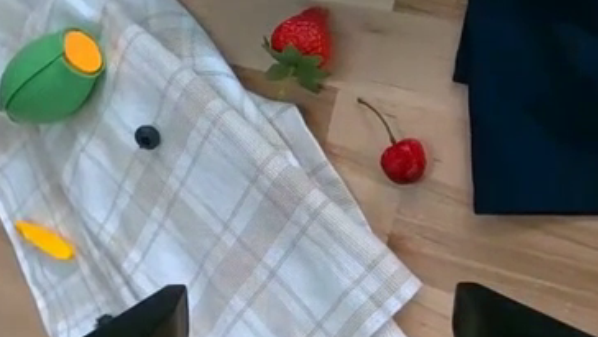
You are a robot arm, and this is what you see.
Input: Tell me how far it is between the spot at pixel (212,216) and the spot at pixel (547,275).
A. 0.186 meters B. 0.097 meters C. 0.354 meters
Output: A
Input: From the camera, how far is the spot at pixel (355,332)?
A. 0.027 meters B. 0.275 meters C. 0.059 meters D. 0.127 meters
Output: B
Input: What is the Euclidean distance between the spot at pixel (510,186) and the spot at pixel (94,135)?
A. 0.507 meters B. 0.257 meters C. 0.130 meters
Output: B
Input: the camera and the spot at pixel (510,186) more than 0.4 meters apart?
A. No B. Yes
Output: A
